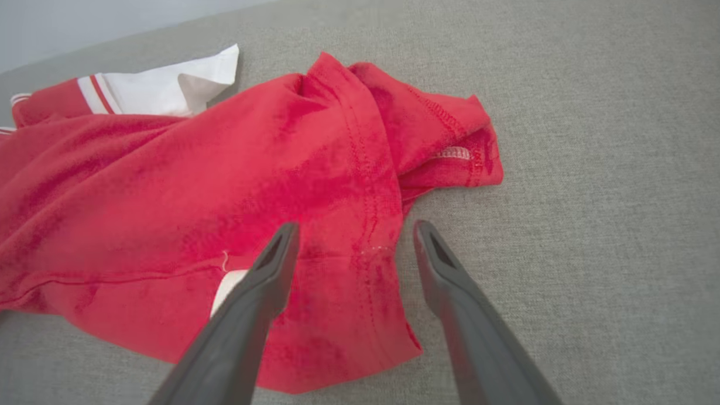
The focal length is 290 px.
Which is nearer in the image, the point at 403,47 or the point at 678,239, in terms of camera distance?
the point at 678,239

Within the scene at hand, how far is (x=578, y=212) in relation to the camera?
144mm

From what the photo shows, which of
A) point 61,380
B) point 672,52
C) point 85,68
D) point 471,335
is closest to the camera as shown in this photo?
point 471,335

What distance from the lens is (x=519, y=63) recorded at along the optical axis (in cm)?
19.8

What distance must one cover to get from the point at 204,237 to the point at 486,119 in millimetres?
154

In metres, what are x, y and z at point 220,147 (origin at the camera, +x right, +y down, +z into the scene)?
(-0.075, -0.030, 0.159)

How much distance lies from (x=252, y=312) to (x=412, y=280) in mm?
92

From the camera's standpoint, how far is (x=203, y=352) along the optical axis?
0.197 feet

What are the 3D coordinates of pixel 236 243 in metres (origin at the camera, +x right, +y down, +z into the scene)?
(-0.066, 0.022, 0.153)

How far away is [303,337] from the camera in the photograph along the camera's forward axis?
126 millimetres

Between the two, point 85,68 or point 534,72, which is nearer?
point 534,72

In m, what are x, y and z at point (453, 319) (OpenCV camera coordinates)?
(0.024, 0.030, 0.070)

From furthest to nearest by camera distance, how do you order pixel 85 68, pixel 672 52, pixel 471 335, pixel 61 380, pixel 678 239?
pixel 85 68, pixel 672 52, pixel 61 380, pixel 678 239, pixel 471 335

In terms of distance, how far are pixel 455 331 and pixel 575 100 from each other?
181 millimetres

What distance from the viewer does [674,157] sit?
5.91 inches

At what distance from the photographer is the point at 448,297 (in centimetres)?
7.5

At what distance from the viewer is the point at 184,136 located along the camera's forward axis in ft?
0.526

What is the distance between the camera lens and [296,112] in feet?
0.537

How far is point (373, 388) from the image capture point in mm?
129

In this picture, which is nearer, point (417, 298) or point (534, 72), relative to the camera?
point (417, 298)

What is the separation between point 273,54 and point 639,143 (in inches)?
10.46

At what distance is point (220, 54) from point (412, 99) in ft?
0.655

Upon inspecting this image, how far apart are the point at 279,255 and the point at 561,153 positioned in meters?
0.163
